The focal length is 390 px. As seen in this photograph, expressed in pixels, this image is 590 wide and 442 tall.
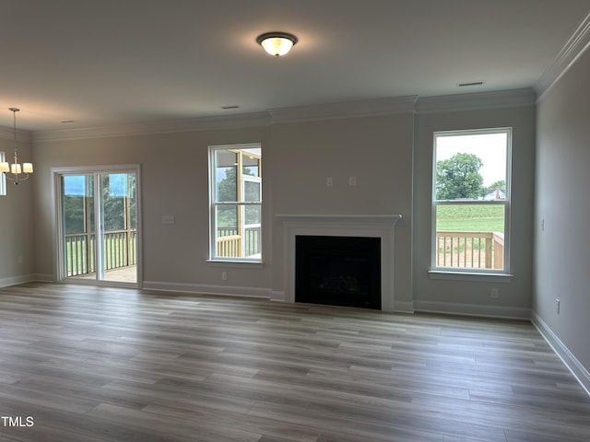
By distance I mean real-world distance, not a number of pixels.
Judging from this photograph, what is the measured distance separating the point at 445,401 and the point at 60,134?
705 centimetres

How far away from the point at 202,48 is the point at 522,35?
2.54 m

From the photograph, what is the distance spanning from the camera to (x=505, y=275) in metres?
4.59

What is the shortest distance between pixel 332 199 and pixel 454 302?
2.01 meters

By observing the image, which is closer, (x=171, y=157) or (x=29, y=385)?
(x=29, y=385)

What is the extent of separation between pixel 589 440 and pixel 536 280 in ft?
8.09

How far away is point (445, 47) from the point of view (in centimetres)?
321

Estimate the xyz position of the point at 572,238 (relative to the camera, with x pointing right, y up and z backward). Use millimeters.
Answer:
(2251, -146, -3129)

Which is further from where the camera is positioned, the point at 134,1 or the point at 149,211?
the point at 149,211

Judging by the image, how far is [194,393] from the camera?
8.94 feet

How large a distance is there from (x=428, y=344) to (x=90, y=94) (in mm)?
4595

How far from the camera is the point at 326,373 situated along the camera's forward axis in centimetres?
306

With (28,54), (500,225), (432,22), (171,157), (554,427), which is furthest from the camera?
(171,157)

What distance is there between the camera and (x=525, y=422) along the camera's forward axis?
2.36 m

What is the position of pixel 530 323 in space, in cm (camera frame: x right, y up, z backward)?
(267, -116, -438)

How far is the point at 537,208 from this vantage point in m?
4.29

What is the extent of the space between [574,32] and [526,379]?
265cm

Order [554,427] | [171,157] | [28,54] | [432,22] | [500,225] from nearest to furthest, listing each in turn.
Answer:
[554,427], [432,22], [28,54], [500,225], [171,157]

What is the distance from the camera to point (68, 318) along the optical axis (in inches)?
182

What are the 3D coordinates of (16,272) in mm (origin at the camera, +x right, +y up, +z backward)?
(-4859, -891, -6730)

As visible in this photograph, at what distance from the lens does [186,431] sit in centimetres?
227

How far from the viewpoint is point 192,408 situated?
253cm

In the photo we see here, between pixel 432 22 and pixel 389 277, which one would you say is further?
pixel 389 277
